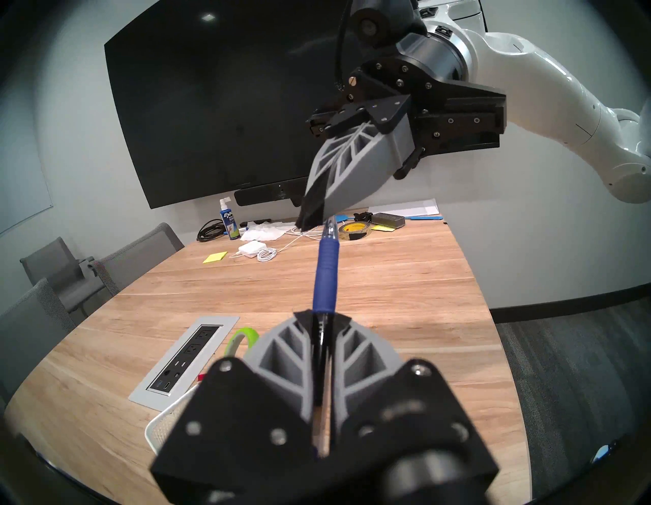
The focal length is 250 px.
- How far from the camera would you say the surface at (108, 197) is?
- 57 inches
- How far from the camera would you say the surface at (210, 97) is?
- 37 inches
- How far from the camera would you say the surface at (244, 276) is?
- 30 inches
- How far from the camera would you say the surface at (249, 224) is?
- 50 inches
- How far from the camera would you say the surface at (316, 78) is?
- 33 inches
